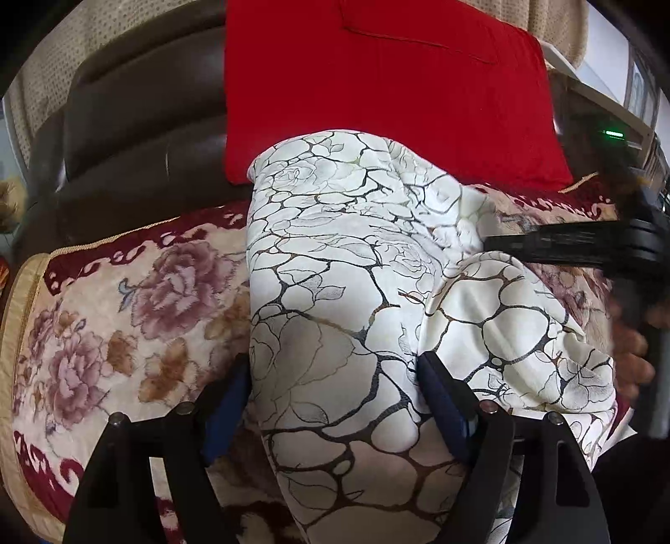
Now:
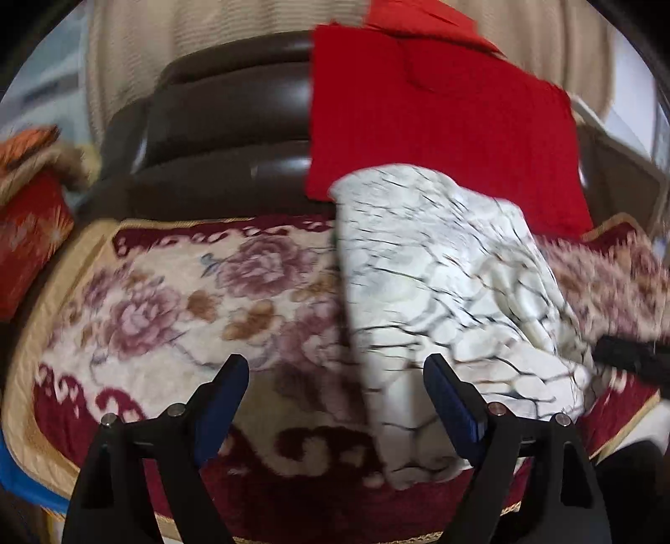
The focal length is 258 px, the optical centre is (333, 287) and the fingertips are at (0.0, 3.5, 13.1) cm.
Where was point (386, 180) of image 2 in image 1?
[314, 154]
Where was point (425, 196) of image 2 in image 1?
[366, 175]
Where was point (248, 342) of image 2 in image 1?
[166, 403]
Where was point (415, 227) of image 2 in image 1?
[351, 227]
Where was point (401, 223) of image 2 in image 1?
[331, 220]
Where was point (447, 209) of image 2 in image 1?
[398, 196]
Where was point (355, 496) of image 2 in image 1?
out of view
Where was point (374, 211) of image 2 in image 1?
[294, 201]
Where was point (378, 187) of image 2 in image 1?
[302, 165]
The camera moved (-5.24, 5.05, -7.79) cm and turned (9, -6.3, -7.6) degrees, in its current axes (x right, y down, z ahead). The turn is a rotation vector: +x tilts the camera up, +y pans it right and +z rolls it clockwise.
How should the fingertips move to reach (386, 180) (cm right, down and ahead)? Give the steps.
Same point in image 1: (314, 154)
Lens distortion: too large to triangulate
Depth ~ 30.7 cm
Right of the camera ~ 6.8 cm
Down from the camera ~ -13.8 cm
Offset = (right, down, depth) - fingertips = (6.8, -13.8, 30.7) - (0.0, 3.5, 13.1) = (6.8, -17.3, 17.6) cm
Would closing now pinch that exact spot? no
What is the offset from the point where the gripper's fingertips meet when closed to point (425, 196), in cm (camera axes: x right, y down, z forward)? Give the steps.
Same point in image 1: (366, 175)
Lens distortion: small
Without the rotation = (366, 175) rotated by (-9, 6.3, 7.6) degrees = (404, 225)
Disparity in y = 225 - 196 = 29 px
Pixels from centre = 225 - 287 = -62 px
Depth = (focal length * move down - pixels from centre * move ahead) / disparity = (258 * 5.05 - (-62) * (-7.79)) / 29 = (1302.9 - 482.98) / 29 = 819.92 / 29 = 28.3 cm
Right of the camera ~ 10.9 cm
Down from the camera ~ -10.9 cm
Offset = (right, down, depth) - fingertips = (10.9, -10.9, 28.3) - (0.0, 3.5, 13.1) = (10.9, -14.4, 15.2) cm
Would closing now pinch that exact spot? no
